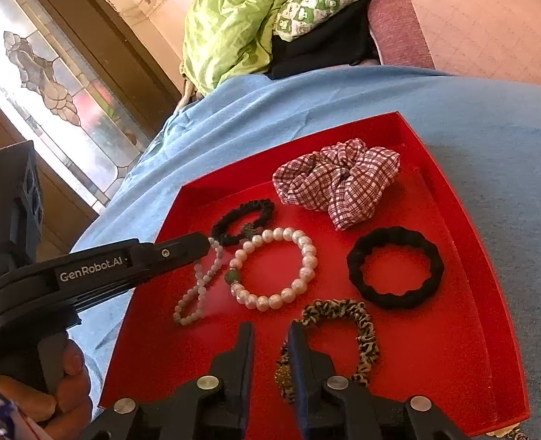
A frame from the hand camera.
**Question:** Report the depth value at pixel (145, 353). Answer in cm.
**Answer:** 17.8

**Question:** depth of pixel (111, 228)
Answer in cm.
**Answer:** 39.4

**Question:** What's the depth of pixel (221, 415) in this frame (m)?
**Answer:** 0.061

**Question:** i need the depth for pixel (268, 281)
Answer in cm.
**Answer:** 18.3

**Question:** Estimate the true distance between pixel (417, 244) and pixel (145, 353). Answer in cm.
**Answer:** 20.9

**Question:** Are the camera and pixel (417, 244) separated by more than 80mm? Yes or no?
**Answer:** Yes

